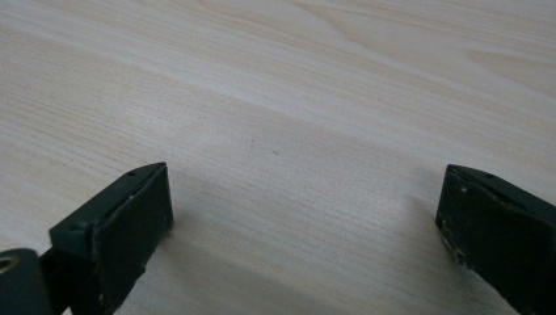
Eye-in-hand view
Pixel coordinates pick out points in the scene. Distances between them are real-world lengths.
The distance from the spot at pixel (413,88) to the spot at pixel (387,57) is 2.1 cm.
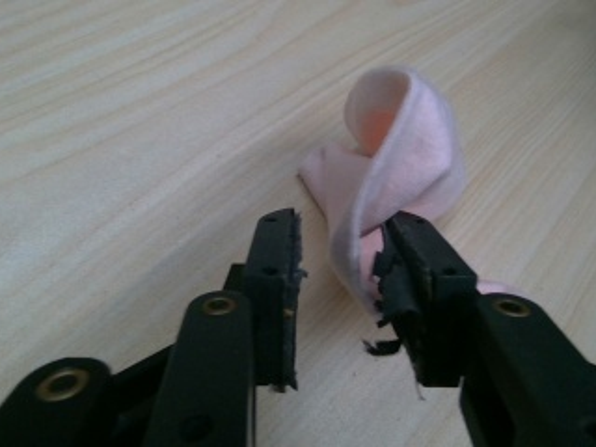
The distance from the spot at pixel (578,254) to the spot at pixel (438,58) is 11.9 cm.
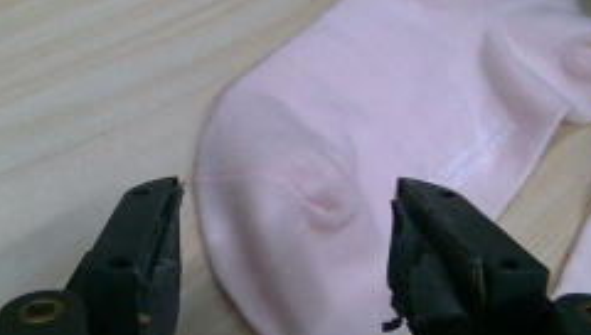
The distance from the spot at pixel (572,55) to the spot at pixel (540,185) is 6.2 cm.
